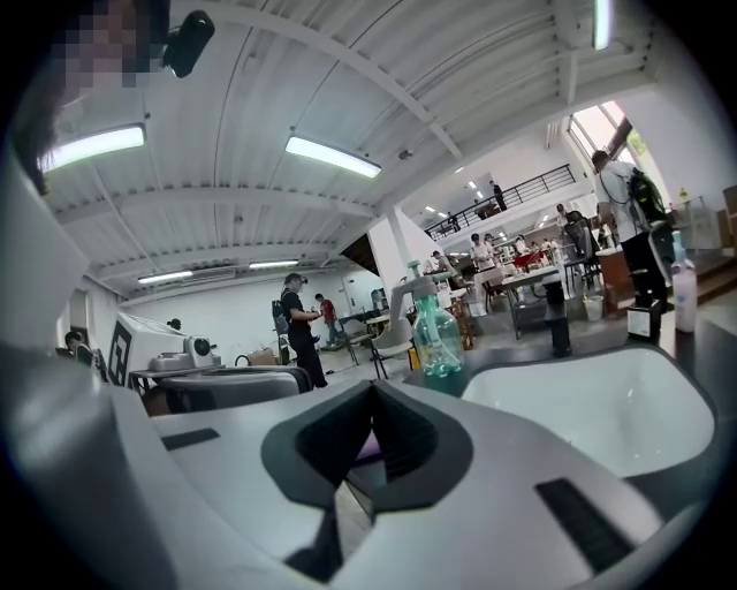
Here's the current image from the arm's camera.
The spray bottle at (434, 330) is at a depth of 44.2 cm.
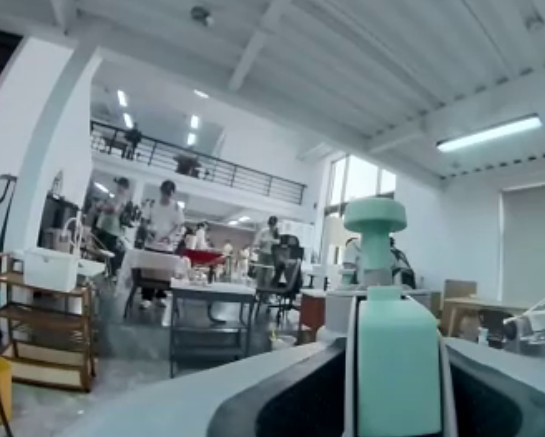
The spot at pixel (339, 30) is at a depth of 171.9 cm.
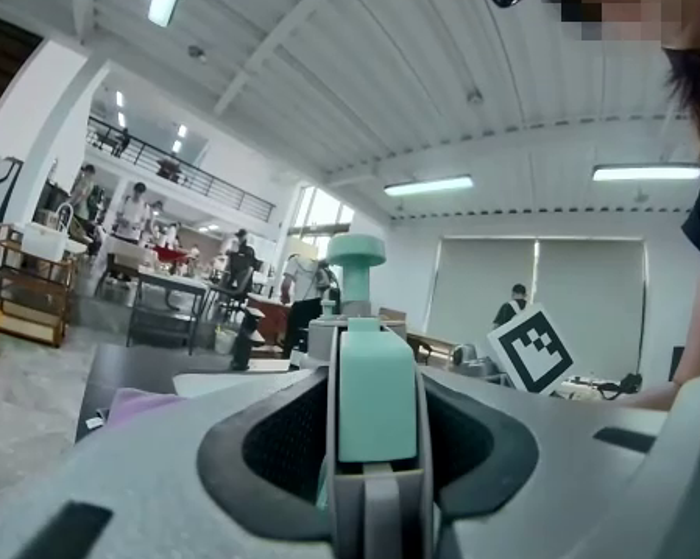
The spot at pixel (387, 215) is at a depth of 485.0 cm.
